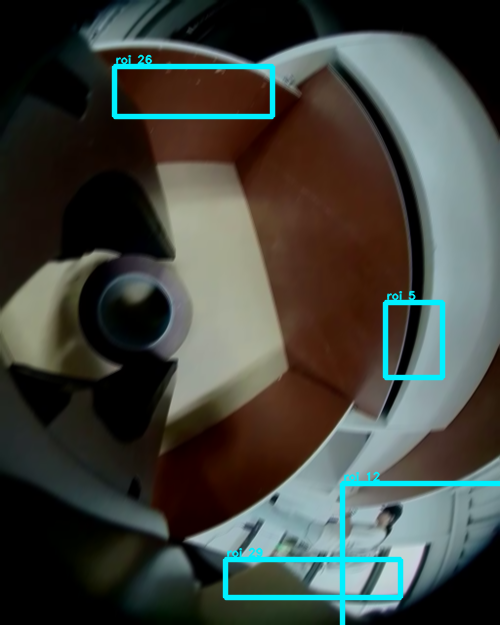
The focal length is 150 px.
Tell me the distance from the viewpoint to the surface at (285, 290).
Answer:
about 14.7 cm
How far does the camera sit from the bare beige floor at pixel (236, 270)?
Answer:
about 14.0 cm
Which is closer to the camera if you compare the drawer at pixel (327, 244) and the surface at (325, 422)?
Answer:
the drawer at pixel (327, 244)
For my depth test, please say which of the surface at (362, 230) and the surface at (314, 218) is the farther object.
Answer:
the surface at (314, 218)
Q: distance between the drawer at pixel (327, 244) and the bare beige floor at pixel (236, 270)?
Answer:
about 8.3 cm
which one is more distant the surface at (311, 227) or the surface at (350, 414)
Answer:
the surface at (350, 414)
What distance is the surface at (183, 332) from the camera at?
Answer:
about 9.1 cm
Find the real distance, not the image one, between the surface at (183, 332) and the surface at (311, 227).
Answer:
about 11.7 cm
